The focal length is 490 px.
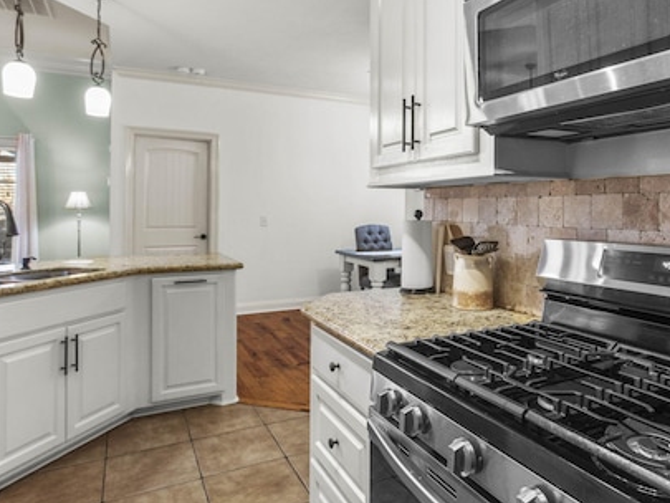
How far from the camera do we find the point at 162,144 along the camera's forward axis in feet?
17.6

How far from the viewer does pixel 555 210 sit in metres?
1.51

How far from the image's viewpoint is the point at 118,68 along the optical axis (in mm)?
5016

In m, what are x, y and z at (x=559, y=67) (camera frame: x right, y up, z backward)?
(0.48, 0.40, -0.99)

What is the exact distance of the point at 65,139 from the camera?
5.65 meters

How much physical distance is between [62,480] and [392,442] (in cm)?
199

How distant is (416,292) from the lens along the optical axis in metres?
2.01

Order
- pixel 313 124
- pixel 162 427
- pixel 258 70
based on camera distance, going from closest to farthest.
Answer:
pixel 162 427
pixel 258 70
pixel 313 124

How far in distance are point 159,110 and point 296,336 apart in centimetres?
275

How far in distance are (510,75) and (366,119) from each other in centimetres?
515

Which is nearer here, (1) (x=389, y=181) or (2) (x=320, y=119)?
(1) (x=389, y=181)

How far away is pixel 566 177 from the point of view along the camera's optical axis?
1.43 metres

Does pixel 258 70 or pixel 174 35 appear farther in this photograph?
pixel 258 70

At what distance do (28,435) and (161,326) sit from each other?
80 centimetres

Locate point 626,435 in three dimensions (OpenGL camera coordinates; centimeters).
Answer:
(43, -27, -72)

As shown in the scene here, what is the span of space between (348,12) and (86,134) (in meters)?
3.66

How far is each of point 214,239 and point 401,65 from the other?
422 cm

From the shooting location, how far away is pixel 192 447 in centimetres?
273

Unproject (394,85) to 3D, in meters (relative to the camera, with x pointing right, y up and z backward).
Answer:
(0.22, 0.61, -1.74)

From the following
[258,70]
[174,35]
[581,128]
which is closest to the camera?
[581,128]

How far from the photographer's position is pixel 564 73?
3.22ft

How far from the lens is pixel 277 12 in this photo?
3.53m
